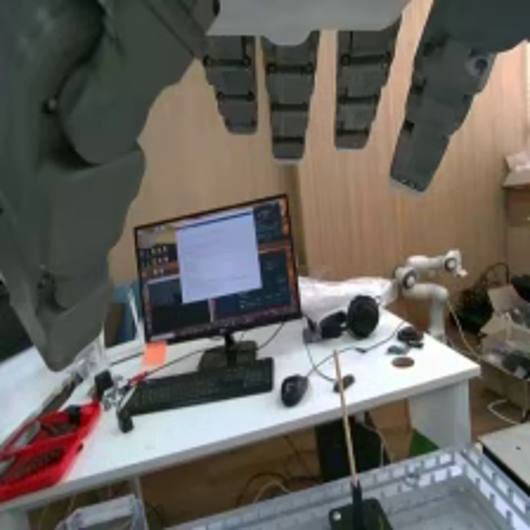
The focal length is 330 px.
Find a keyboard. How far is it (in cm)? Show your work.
Location: (214, 384)
Opposite edges: (129, 400), (273, 374)
Size in pixels = √((273 - 129)² + (400 - 374)²) = 146 px
Actual size ≈ 43.6 cm
Distance = focal length · actual size / size in pixels = 330 · 43.6 / 146 = 98.5 cm
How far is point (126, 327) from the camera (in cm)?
241.8
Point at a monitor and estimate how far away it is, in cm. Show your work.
Location: (225, 270)
Opposite edges: (142, 294), (297, 274)
Size in pixels = √((297 - 142)² + (294 - 274)²) = 156 px
Actual size ≈ 53.4 cm
Distance = focal length · actual size / size in pixels = 330 · 53.4 / 156 = 113.0 cm
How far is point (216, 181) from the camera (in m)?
2.771
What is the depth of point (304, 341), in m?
1.138
